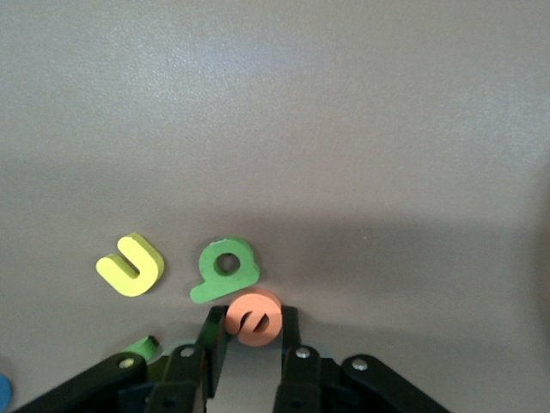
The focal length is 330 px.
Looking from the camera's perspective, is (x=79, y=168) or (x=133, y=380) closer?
(x=133, y=380)

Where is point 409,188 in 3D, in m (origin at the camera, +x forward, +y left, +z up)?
(0.148, -0.059, 0.008)

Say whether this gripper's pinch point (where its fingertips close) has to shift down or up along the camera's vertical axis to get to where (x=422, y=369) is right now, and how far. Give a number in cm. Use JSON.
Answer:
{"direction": "down", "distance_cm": 1.8}

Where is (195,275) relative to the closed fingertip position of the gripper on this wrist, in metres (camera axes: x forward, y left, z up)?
(-0.009, 0.027, 0.028)

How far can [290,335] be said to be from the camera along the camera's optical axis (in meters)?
0.132

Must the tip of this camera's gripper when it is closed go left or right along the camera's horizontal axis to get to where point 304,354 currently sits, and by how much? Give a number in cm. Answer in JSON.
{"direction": "right", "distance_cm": 2.0}

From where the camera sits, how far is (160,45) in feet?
0.464

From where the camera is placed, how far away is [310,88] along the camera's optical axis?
14.3 cm

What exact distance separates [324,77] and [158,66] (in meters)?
0.072

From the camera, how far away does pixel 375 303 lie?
155 millimetres

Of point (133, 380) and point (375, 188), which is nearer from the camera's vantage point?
point (133, 380)

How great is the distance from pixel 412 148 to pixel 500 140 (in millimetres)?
39

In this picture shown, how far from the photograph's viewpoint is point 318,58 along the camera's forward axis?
0.463ft

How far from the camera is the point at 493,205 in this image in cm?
14.8

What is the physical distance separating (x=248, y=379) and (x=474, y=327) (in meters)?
0.111

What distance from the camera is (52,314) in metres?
0.159

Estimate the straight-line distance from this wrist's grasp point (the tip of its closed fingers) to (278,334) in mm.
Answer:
18

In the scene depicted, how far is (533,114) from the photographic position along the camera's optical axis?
0.143 meters

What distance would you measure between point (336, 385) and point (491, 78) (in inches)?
5.44

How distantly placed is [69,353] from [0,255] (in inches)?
2.23

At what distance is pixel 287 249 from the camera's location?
15.3 centimetres

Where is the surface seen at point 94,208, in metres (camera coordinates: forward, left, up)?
(0.151, 0.083, 0.000)

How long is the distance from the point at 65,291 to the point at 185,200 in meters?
0.073

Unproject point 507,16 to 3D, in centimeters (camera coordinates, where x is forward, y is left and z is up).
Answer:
(13.8, -9.6, 8.0)

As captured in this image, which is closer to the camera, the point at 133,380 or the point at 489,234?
the point at 133,380
